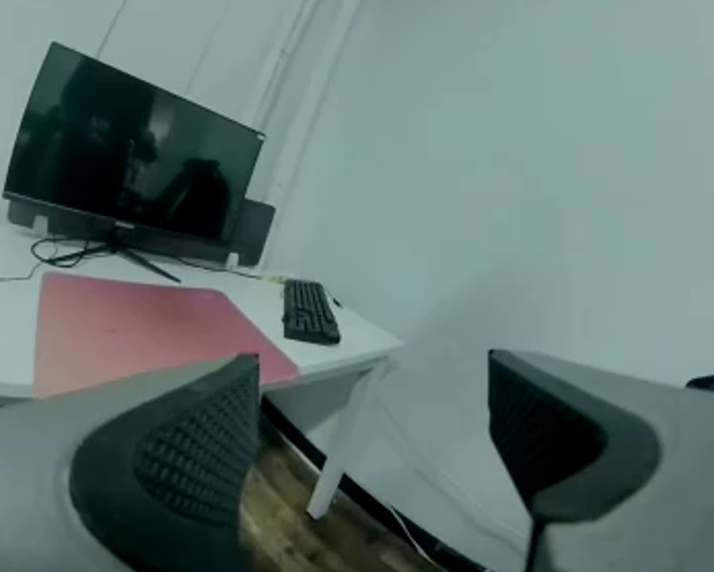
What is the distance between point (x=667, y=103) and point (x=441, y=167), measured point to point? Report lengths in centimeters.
Just about 78.9 cm.

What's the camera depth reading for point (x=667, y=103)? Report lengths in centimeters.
Point (x=667, y=103) sits about 54.2 cm away.

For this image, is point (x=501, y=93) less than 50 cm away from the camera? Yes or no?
no

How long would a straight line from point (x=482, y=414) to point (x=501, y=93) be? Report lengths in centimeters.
Somewhere around 110.0 cm.

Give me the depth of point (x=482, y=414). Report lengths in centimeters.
Approximately 95.5 cm.

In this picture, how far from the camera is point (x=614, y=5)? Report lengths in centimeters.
It's 56.7 cm away.

